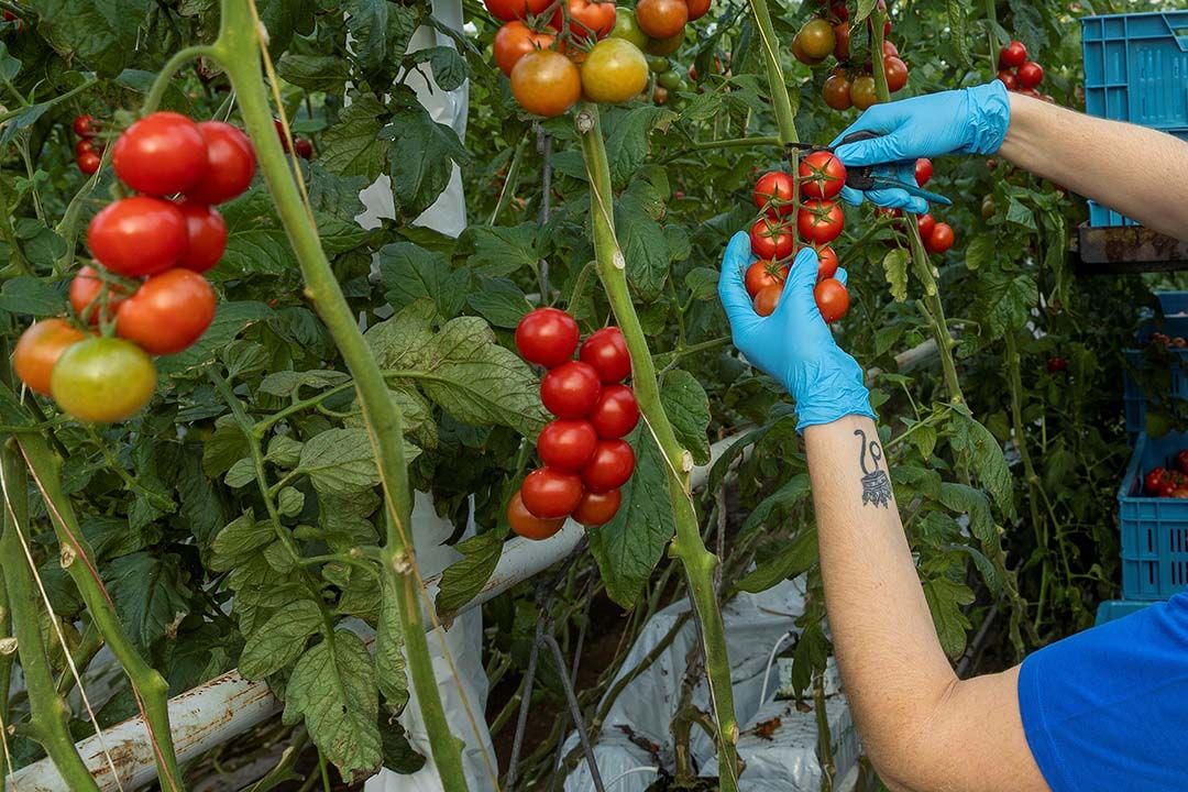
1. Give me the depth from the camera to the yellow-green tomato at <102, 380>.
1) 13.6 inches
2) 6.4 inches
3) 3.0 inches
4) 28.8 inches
4) 28.8 inches
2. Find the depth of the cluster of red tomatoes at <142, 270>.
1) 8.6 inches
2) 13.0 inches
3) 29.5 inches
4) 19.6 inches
3) 29.5 inches
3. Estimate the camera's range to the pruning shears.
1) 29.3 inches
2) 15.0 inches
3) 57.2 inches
3) 57.2 inches
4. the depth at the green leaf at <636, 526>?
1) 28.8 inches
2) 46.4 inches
2) 46.4 inches
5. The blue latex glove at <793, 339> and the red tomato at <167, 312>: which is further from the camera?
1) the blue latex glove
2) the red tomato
1) the blue latex glove
